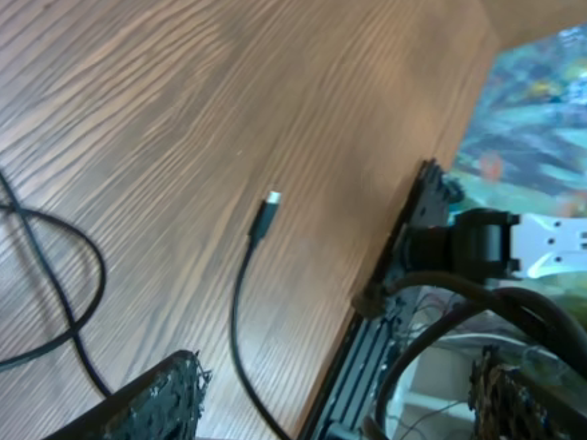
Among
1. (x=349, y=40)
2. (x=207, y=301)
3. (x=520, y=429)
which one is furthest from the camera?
(x=349, y=40)

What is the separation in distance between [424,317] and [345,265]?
0.474 ft

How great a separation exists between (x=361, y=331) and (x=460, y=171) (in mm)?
873

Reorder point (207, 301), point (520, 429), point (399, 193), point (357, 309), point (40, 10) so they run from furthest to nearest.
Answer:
point (399, 193) → point (357, 309) → point (207, 301) → point (40, 10) → point (520, 429)

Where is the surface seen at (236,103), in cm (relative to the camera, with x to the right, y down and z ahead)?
(-5.5, -11.5, 43.7)

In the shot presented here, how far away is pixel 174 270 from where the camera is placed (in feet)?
1.264

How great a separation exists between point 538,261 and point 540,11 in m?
0.610

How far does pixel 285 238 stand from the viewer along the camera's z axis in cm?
46.1

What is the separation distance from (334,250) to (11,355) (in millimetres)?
309

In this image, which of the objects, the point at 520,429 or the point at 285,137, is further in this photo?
the point at 285,137

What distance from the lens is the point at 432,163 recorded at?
0.613 metres

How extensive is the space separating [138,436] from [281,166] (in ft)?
1.322

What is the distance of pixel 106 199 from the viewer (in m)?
0.357

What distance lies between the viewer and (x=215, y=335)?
404 millimetres

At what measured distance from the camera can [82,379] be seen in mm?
336

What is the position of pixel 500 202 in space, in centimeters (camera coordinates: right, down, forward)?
(61.5, -5.2, 122.8)

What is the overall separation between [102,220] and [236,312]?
0.143m

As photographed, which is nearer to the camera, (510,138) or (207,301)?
(207,301)

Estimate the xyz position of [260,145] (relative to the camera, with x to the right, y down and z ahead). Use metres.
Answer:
(-0.033, -0.076, 0.451)

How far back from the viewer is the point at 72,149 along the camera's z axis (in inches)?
13.57

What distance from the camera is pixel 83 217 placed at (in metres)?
0.346

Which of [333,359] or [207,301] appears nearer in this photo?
[207,301]

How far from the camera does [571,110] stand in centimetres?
90.1
